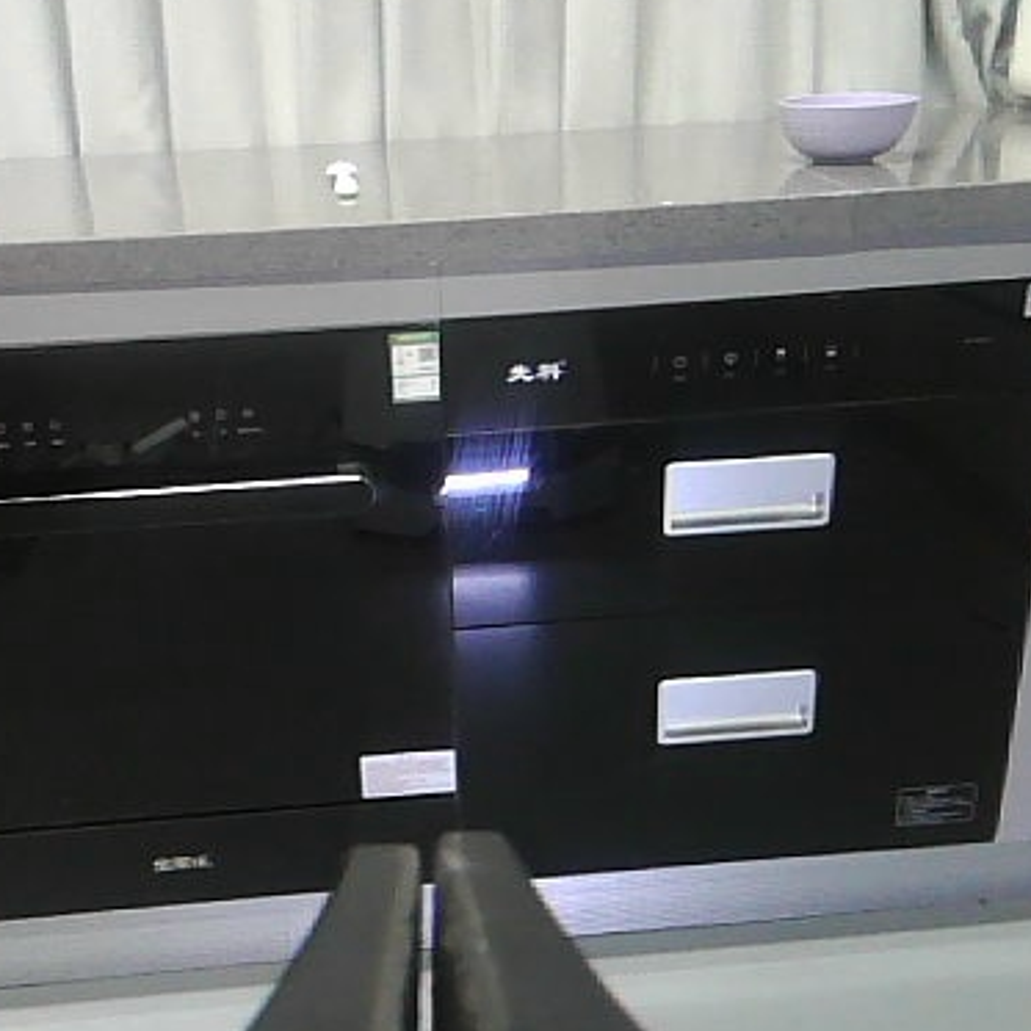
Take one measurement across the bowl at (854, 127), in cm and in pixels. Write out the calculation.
True size ≈ 11.5 cm
Endpoints: (783, 127), (907, 127)
Size in pixels = 907 - 783 = 124 px
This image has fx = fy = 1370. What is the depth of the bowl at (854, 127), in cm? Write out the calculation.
Depth = focal length × true size / size in pixels = 1370 × 11.5 / 124 = 127.1 cm
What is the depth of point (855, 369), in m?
1.283
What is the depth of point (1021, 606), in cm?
140.1
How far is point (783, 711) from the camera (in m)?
1.434
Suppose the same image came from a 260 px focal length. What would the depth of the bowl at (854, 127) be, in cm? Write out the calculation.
Depth = focal length × true size / size in pixels = 260 × 11.5 / 124 = 24.1 cm
